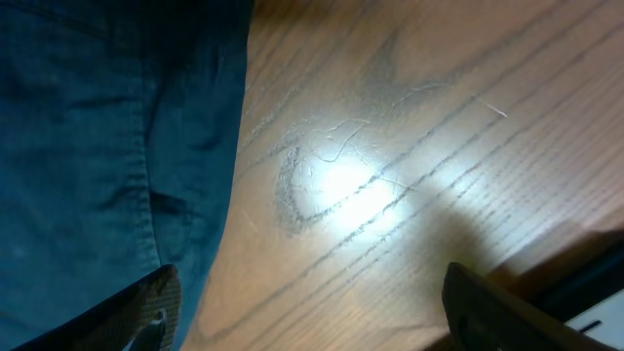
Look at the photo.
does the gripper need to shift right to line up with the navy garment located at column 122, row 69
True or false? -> False.
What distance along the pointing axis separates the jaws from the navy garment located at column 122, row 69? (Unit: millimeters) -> Roughly 102 millimeters.
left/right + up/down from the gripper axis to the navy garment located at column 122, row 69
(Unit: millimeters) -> Left 100 millimeters / up 52 millimeters.
